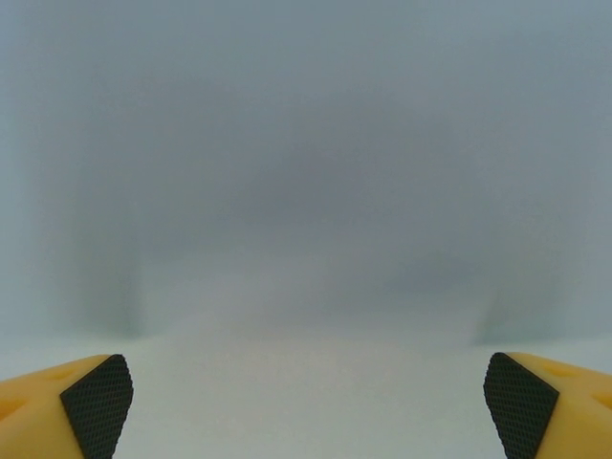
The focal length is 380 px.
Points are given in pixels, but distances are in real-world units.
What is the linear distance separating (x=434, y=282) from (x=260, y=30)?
0.076m

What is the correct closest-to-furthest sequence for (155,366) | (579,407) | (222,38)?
(579,407) < (222,38) < (155,366)

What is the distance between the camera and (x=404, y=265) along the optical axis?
98 millimetres

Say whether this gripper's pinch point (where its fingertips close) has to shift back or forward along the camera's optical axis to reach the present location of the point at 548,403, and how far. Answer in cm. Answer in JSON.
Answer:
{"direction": "back", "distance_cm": 2.3}

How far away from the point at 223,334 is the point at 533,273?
0.084 meters

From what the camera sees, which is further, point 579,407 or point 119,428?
point 119,428

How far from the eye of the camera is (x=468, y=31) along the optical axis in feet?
0.276

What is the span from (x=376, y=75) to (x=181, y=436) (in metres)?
0.116

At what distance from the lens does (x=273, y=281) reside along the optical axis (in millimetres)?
100

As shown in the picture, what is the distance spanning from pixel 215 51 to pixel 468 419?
12.1cm

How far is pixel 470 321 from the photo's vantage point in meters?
0.101

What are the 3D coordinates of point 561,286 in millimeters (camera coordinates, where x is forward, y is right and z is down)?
(98, 69, 15)

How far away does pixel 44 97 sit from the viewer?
9.0cm

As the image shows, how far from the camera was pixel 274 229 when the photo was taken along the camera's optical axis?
9.7 centimetres

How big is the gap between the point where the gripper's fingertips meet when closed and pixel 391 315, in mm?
27

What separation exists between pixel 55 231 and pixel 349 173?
78 millimetres

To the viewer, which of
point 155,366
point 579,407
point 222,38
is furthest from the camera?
point 155,366

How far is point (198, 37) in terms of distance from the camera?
8.6cm

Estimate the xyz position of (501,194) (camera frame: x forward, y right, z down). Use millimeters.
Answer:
(93, 50, -9)

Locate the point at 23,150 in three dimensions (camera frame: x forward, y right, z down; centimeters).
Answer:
(9.4, -7.0, -2.0)

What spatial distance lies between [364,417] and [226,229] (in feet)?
0.223

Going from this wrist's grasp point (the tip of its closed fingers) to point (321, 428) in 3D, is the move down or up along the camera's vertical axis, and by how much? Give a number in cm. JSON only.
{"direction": "down", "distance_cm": 2.4}

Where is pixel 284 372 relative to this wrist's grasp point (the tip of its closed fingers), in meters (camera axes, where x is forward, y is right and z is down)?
(0.014, -0.006, 0.005)

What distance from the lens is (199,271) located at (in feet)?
0.328

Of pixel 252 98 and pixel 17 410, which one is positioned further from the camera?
pixel 252 98

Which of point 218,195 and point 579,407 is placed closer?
point 579,407

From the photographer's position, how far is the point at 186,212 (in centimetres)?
9.6
